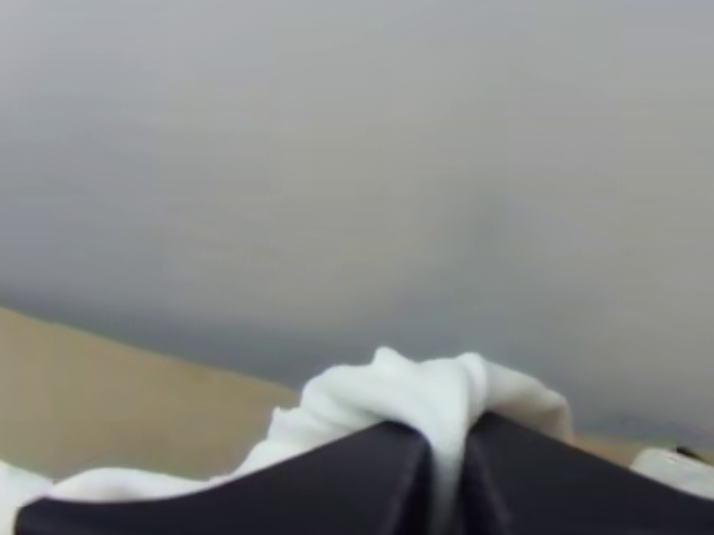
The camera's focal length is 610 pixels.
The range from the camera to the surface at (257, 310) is 61.0 centimetres.
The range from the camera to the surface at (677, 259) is 48.7 centimetres.
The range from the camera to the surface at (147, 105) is 52.0 centimetres.
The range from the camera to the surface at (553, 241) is 50.5 centimetres.
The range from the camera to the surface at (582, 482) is 5.7 centimetres.
